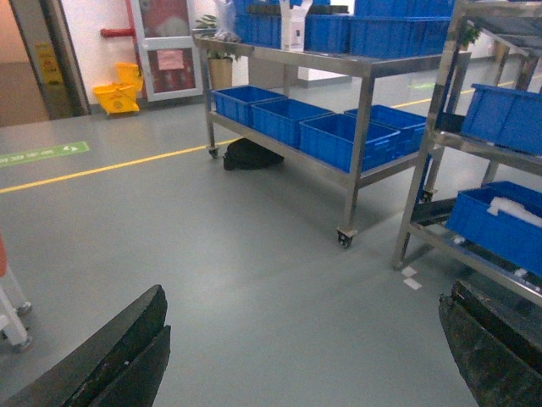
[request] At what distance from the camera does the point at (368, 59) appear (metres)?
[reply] About 1.485 metres from the camera.
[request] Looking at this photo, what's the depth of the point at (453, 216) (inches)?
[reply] About 55.4 inches from the camera.
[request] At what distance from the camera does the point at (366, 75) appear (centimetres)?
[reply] That's 133.1 centimetres.
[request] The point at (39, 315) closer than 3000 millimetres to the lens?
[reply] Yep
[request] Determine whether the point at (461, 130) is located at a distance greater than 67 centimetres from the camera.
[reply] Yep
